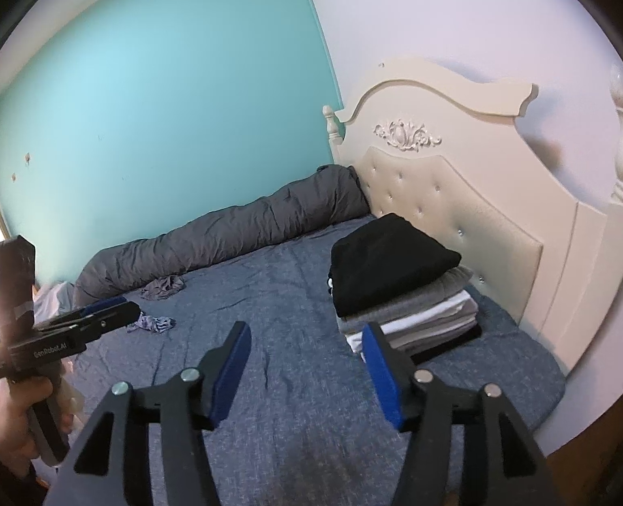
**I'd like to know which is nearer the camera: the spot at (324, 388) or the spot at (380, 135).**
The spot at (324, 388)

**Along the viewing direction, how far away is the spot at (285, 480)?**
291 mm

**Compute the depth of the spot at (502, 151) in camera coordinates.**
347 mm

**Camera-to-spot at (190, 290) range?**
943 mm

